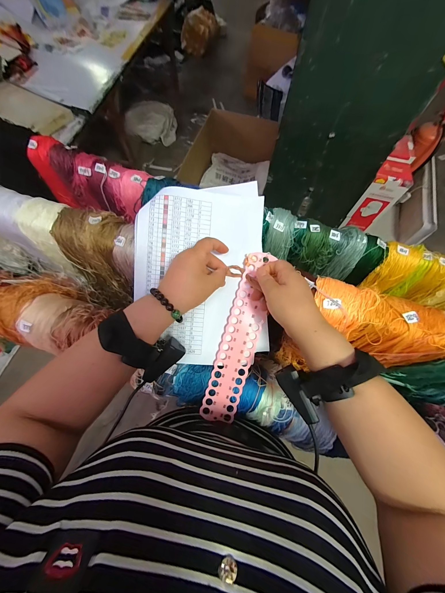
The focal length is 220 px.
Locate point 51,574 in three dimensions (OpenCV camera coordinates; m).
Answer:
(-0.108, 0.176, 0.141)

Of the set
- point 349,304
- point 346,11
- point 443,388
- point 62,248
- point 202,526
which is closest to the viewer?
point 202,526

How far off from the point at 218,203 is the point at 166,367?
0.285 meters

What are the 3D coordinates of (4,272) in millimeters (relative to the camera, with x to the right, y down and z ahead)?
(-513, -56, 525)

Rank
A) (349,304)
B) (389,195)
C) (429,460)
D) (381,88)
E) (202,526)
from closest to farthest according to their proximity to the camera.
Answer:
(202,526) → (429,460) → (349,304) → (381,88) → (389,195)

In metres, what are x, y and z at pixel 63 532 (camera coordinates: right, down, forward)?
(-0.114, 0.170, 0.161)

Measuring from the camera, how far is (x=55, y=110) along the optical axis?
1137 millimetres

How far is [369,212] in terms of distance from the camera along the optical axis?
1023mm

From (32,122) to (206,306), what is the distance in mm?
1442

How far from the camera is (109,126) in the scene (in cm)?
145.1

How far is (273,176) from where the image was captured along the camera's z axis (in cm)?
98.0

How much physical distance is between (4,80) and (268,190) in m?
1.687

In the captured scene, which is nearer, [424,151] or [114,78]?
[424,151]

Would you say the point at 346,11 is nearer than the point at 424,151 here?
Yes

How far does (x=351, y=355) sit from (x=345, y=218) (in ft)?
3.413

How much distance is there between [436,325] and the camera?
1.201ft

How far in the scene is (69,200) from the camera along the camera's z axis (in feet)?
2.037

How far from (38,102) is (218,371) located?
1636mm

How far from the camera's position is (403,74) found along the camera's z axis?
604 millimetres

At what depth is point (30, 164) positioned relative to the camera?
0.581 meters

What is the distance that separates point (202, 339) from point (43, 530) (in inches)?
10.22

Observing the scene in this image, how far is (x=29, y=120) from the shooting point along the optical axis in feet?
3.597
